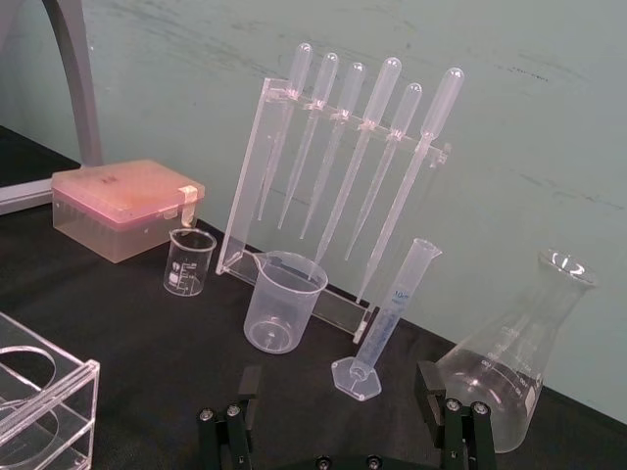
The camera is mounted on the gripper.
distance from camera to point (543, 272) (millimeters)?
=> 260 mm
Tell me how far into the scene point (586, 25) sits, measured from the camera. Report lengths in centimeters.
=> 48.1 cm
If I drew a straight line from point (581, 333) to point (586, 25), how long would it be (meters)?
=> 0.431 m
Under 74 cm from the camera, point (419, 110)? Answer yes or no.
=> Yes
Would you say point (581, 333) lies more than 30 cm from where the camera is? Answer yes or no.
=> Yes
